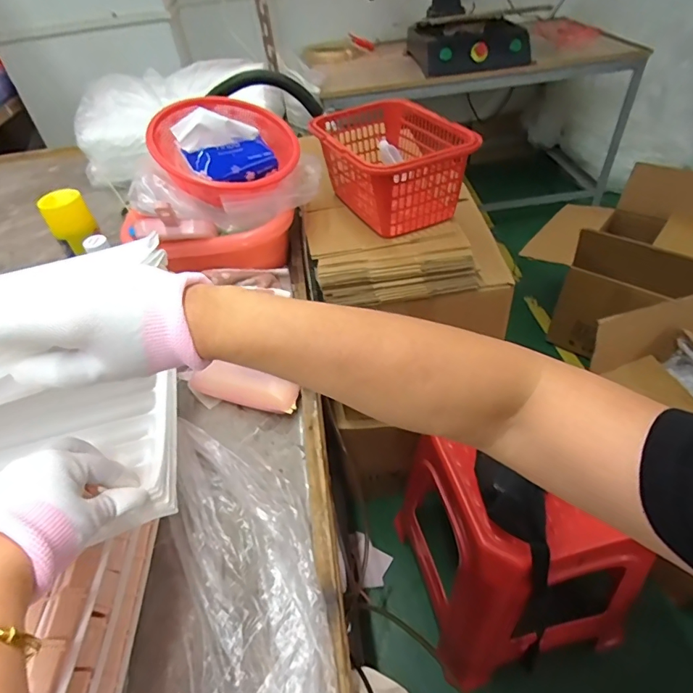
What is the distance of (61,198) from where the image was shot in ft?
2.264

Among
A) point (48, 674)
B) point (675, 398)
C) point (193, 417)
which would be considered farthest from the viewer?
point (675, 398)

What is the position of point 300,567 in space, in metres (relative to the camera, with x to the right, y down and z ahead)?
(-0.045, 0.214, 0.436)

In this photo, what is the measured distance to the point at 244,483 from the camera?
1.677 feet

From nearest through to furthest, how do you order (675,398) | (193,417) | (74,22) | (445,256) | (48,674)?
1. (48,674)
2. (193,417)
3. (445,256)
4. (675,398)
5. (74,22)

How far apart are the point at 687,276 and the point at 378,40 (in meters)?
1.636

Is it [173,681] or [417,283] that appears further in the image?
[417,283]

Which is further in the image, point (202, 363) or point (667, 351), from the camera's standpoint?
point (667, 351)

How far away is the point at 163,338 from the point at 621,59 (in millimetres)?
1850

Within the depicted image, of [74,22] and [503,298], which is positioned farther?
[74,22]

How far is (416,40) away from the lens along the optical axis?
1.738 m

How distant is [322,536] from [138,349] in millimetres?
300

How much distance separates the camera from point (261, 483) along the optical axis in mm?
526

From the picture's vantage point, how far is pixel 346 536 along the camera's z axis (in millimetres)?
1103

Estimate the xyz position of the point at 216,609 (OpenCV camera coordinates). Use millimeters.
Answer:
(-128, 260, 445)

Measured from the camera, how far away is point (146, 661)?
42.5cm

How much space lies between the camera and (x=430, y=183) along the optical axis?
705 mm

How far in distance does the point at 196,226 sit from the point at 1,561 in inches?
21.19

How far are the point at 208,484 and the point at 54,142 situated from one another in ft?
6.917

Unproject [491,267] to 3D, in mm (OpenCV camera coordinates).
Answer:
(244, -133, 762)

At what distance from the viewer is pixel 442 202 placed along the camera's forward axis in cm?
74.7

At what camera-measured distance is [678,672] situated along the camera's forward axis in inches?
34.00

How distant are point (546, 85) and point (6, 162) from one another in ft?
6.190
